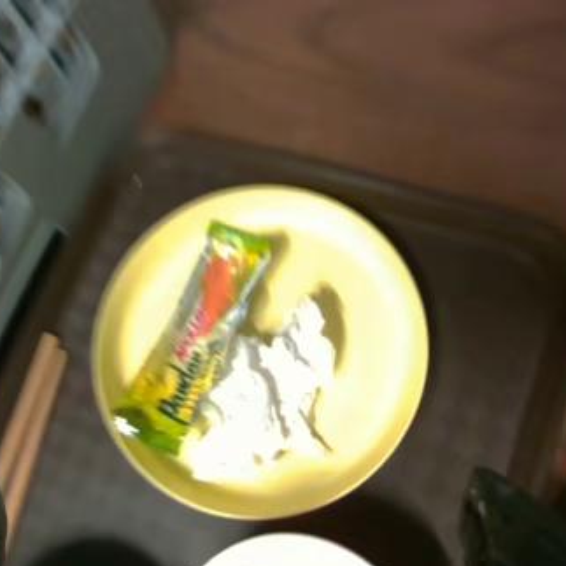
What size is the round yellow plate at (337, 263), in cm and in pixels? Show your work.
Physical size ≈ 18.6 cm
Edge pixels: (140, 471), (379, 232)
Size in the image = sqrt((379 - 140)^2 + (471 - 232)^2) = 338 px
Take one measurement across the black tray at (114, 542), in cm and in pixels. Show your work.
Physical size ≈ 27.1 cm
Edge pixels: (71, 356), (541, 476)
Size in the image = sqrt((541 - 71)^2 + (476 - 356)^2) = 485 px
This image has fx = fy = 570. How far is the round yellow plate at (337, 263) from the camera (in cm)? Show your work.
Depth = focal length * physical size / size in the image = 570 * 18.6 / 338 = 31.4 cm
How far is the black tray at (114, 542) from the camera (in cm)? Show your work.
Depth = focal length * physical size / size in the image = 570 * 27.1 / 485 = 31.8 cm
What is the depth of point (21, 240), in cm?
34.0
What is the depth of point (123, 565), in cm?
32.0
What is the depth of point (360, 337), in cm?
31.6
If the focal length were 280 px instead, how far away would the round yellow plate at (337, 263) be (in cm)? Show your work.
Depth = focal length * physical size / size in the image = 280 * 18.6 / 338 = 15.4 cm
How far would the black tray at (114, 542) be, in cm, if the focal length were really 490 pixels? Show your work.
Depth = focal length * physical size / size in the image = 490 * 27.1 / 485 = 27.4 cm
